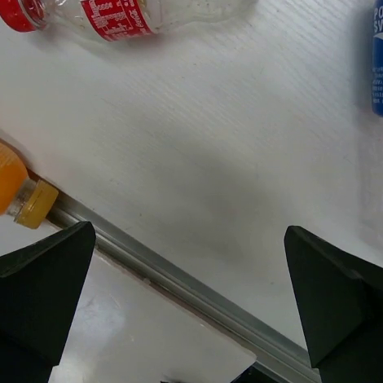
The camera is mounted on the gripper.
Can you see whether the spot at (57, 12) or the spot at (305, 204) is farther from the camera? Probably the spot at (305, 204).
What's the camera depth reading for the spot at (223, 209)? Estimated at 0.272 meters.
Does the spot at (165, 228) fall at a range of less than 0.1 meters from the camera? no
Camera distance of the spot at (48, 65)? The spot at (48, 65) sits about 0.255 meters away.
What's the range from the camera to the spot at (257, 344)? 0.319 meters, roughly.
